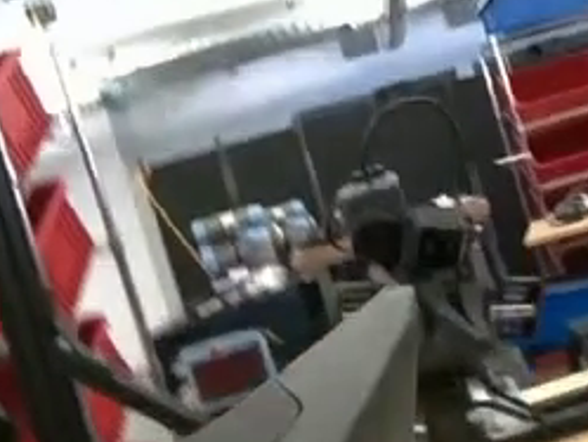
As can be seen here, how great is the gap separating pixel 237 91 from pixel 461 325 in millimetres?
4432

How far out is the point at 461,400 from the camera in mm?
755

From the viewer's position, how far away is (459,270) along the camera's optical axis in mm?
643

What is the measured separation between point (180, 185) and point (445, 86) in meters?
1.76

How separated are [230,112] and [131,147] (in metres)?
0.65

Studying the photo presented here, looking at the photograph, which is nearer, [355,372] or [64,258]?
[355,372]

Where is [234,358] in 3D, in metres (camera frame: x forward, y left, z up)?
(2.872, 0.195, -0.493)

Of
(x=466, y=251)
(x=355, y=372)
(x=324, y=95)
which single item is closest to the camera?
(x=355, y=372)

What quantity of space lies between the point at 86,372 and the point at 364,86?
416.3 centimetres

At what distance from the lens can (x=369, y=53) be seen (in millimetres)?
4785

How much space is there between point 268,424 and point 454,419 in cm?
72.8

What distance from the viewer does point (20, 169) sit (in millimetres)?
1859

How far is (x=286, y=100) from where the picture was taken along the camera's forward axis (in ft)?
15.91

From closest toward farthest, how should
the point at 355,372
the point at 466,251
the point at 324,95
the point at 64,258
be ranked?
the point at 355,372 → the point at 466,251 → the point at 64,258 → the point at 324,95

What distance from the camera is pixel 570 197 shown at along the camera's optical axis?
3321 mm

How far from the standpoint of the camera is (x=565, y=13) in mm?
3840

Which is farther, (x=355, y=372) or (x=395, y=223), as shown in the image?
(x=395, y=223)

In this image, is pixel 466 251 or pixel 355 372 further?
pixel 466 251

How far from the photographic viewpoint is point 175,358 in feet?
9.62

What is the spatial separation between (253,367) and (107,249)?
0.80 meters

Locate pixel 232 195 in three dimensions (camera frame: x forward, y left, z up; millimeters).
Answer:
(4874, 352, 164)

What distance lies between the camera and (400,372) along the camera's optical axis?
8.2cm

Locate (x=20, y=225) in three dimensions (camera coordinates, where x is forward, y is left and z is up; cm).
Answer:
(81.8, 26.4, -0.3)
